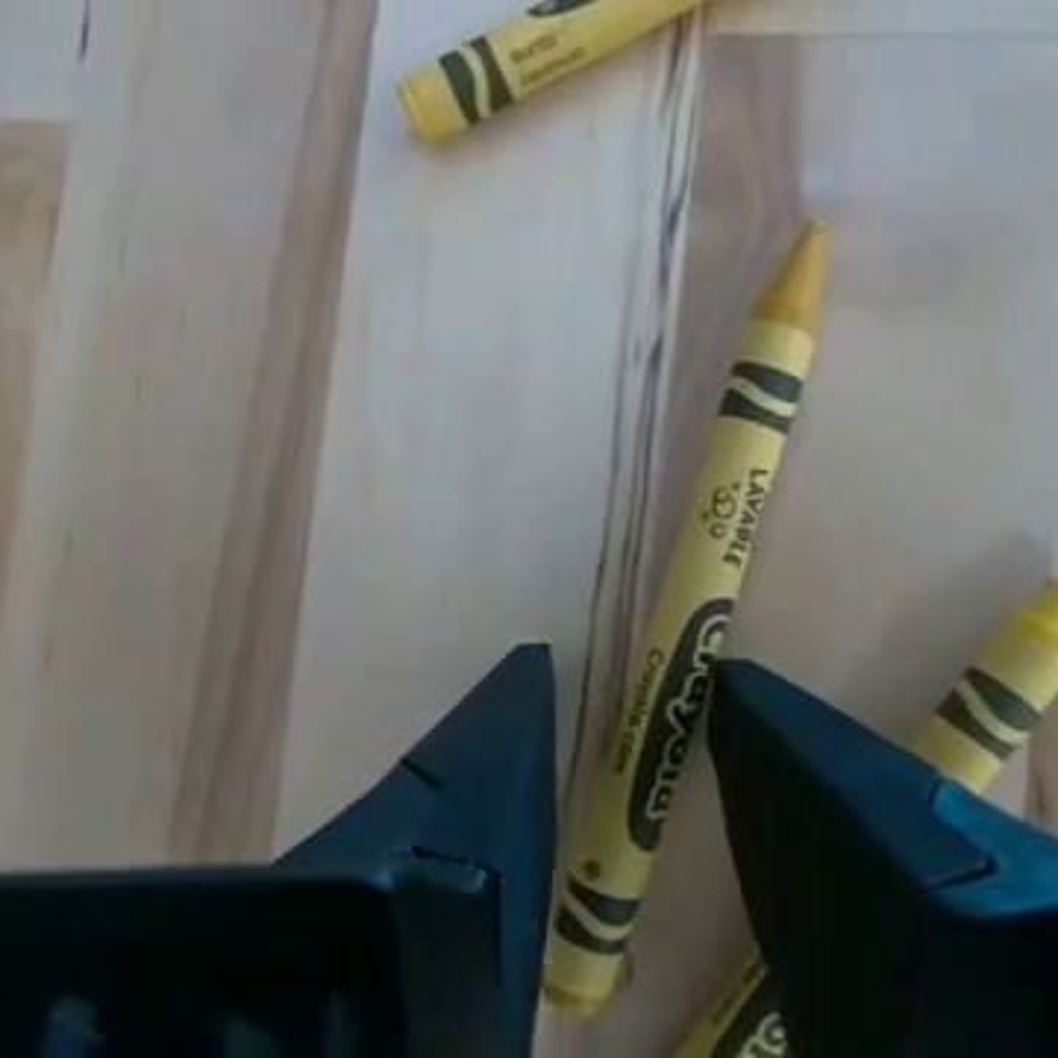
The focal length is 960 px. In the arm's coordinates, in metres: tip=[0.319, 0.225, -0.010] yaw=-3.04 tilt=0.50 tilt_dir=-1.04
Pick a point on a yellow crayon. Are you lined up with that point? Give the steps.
Yellow crayon: pixel (706, 559)
Where the gripper would land: (659, 693)
Gap right in the image ≈ 0.006 m
Gap up in the image ≈ 0.016 m
Image right, in the arm's axes = (cos(yaw), sin(yaw)) = (cos(-3.04), sin(-3.04)) = (-0.995, -0.101)
Image up, in the arm's axes = (-sin(yaw), cos(yaw)) = (0.101, -0.995)
Move = gap right * image right + gap up * image up = 0.006 * (-0.995, -0.101) + 0.016 * (0.101, -0.995) = (-0.004, -0.017) m
New position = tip + move = (0.319, 0.225) + (-0.004, -0.017) = (0.315, 0.208) m
Distance to move = sqrt((-0.004)^2 + (-0.017)^2) = 0.017 m
Lined up (within 0.02 m)? 0.017 < 0.02, so yes
